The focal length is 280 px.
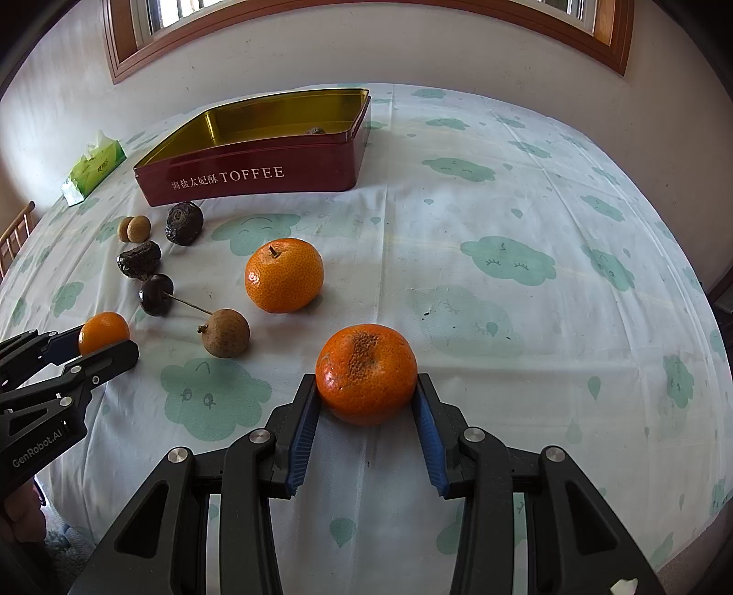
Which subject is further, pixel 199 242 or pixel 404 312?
pixel 199 242

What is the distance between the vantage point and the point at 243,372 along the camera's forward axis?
13.2 cm

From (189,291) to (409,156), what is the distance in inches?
9.12

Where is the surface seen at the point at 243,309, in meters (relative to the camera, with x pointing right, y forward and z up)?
(-0.070, 0.152, 0.001)

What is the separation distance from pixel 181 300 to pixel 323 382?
12.0cm

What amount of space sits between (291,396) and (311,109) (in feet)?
1.113

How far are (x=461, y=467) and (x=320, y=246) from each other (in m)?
0.150

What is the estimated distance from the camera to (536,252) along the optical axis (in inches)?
6.93

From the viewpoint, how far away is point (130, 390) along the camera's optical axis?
0.399 feet

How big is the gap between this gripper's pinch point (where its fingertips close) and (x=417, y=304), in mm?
54

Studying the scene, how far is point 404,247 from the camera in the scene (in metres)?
0.176

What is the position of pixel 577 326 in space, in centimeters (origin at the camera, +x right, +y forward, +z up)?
(13.6, 14.2, -1.0)

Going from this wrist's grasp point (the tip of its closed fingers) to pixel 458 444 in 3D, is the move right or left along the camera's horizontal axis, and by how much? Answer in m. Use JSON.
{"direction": "right", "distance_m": 0.027}

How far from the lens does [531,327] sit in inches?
5.64

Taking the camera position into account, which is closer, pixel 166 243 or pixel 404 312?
pixel 404 312

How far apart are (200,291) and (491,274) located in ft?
0.612

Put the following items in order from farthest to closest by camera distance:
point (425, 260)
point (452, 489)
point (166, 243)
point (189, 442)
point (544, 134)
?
point (544, 134) > point (166, 243) > point (425, 260) > point (189, 442) > point (452, 489)

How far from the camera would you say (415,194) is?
0.689ft

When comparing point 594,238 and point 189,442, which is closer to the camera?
point 189,442

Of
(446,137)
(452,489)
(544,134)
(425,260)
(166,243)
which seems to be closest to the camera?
(452,489)

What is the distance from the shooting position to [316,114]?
29.2 centimetres

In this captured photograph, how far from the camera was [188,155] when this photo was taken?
0.183 m

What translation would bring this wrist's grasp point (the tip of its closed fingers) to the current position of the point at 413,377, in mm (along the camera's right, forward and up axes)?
(18, -23, 11)

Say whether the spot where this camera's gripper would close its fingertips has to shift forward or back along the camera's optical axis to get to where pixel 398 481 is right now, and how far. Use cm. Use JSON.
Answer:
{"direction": "back", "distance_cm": 2.6}

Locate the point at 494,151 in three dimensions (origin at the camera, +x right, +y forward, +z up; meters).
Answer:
(0.152, 0.269, 0.189)

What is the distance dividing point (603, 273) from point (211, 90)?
939mm

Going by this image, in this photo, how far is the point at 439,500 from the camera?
98 millimetres
